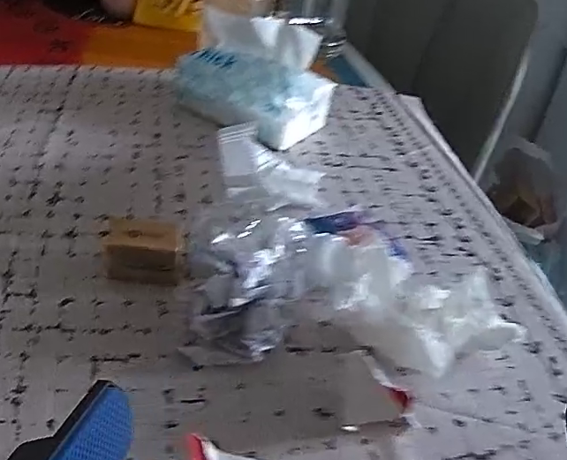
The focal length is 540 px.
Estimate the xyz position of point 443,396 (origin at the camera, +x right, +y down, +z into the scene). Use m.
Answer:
(0.094, 0.100, 0.303)

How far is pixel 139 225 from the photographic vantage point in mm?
333

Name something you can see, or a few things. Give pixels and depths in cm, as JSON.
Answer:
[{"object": "small brown box", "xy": [144, 250], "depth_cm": 32.2}, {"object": "crumpled foil ball", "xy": [237, 285], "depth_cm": 27.1}, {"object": "tissue pack", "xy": [259, 91], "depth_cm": 50.1}]

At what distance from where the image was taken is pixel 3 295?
0.306 m

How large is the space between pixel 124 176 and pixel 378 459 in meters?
0.294

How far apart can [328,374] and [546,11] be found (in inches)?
48.81

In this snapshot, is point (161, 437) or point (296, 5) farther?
point (296, 5)

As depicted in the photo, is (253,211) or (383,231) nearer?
(253,211)

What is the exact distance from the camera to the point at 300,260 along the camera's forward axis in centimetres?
32.8

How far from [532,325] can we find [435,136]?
323 mm

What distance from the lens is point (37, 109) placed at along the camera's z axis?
50.0 centimetres

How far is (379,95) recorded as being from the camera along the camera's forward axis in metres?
0.683

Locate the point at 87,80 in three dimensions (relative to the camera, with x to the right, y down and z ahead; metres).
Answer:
(-0.222, -0.166, 0.568)

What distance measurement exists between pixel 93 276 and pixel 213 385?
0.112 m

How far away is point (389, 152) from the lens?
21.86 inches

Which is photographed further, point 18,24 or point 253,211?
point 18,24

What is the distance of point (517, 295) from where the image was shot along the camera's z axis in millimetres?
395

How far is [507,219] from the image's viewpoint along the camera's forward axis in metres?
1.155
